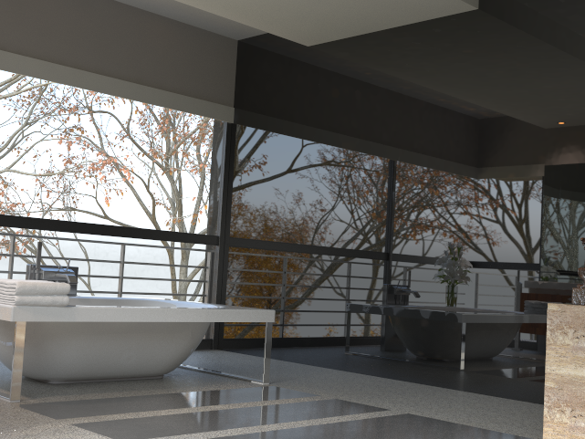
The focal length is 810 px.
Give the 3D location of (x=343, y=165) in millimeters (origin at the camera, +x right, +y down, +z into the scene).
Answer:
(425, -450, 6800)

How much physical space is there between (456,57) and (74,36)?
306cm

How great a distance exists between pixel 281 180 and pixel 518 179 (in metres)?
2.30

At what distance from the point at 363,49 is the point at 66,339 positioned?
3.53m

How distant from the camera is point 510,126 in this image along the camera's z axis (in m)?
5.77

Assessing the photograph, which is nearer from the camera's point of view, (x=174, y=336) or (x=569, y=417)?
(x=569, y=417)

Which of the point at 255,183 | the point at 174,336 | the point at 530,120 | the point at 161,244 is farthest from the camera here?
the point at 161,244

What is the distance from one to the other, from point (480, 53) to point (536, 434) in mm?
2888

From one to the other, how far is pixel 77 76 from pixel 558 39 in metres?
3.70

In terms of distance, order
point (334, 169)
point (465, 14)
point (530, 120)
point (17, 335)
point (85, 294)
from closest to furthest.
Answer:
point (17, 335), point (530, 120), point (465, 14), point (334, 169), point (85, 294)

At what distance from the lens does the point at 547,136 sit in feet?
18.3

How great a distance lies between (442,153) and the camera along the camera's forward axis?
6141 millimetres

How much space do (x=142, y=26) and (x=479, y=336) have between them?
3860 mm

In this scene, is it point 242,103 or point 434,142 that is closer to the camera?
point 434,142

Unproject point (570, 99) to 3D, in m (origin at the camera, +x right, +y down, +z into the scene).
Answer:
(1.84, -0.79, 5.48)

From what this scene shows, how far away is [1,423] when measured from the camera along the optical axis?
362cm

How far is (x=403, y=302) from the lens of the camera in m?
6.26

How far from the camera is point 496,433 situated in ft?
13.9

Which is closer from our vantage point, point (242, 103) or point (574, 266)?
point (574, 266)

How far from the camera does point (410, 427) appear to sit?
4241 mm

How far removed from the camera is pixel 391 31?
6574mm

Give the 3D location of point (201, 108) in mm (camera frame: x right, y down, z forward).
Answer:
(-853, -1040, 7518)

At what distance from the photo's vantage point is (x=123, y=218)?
867 cm
